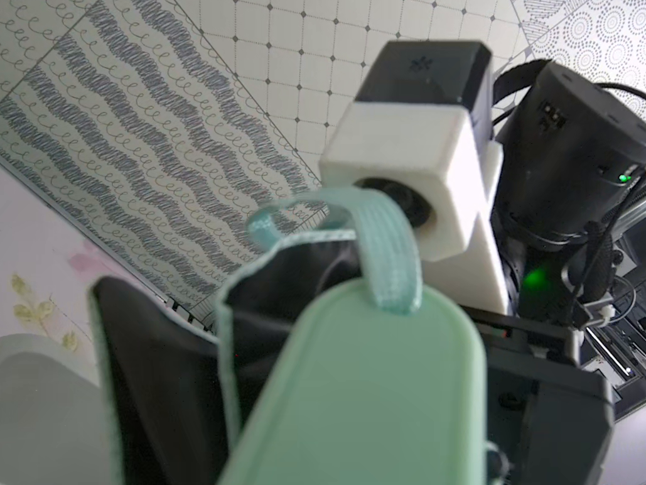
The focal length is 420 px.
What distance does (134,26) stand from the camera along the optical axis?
0.537m

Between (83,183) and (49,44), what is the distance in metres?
0.164

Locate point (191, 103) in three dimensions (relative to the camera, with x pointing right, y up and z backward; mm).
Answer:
(-168, 169, -578)

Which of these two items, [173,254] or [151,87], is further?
[173,254]

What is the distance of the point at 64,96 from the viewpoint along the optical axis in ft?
1.879

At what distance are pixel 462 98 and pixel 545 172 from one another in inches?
3.96

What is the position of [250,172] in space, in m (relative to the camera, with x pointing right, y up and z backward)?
(-0.100, 0.094, -0.620)

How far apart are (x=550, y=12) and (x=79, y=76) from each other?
60.9 cm

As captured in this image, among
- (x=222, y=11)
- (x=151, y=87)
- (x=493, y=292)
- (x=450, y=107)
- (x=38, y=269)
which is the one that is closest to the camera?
(x=450, y=107)

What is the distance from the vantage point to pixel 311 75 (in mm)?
563

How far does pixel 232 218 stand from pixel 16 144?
0.280 m

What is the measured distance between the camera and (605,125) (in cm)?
15.2

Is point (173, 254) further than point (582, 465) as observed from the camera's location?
Yes

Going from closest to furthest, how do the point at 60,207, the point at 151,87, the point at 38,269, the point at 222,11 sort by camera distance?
the point at 38,269 < the point at 222,11 < the point at 151,87 < the point at 60,207

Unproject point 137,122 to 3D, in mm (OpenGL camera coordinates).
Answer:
(-238, 147, -588)

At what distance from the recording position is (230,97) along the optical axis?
1.883 ft

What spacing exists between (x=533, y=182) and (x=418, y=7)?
43.9 cm

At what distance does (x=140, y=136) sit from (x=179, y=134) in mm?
50

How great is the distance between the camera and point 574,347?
134 millimetres

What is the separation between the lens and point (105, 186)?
62.7cm

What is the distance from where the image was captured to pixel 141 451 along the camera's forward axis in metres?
0.077

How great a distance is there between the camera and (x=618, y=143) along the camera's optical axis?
0.501 feet

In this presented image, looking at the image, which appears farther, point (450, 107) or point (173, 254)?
point (173, 254)
